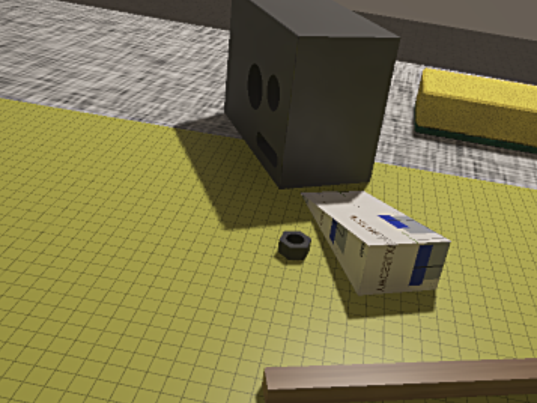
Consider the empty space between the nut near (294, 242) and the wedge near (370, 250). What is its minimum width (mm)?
14

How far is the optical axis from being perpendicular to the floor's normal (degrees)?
30

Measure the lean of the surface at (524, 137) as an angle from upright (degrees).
2

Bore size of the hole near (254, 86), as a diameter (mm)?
32

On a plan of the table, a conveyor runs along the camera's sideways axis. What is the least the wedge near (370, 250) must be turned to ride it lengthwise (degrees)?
76

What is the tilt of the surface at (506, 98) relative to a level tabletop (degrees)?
1

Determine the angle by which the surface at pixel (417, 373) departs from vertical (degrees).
90

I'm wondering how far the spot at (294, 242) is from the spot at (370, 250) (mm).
57

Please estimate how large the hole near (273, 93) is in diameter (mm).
24

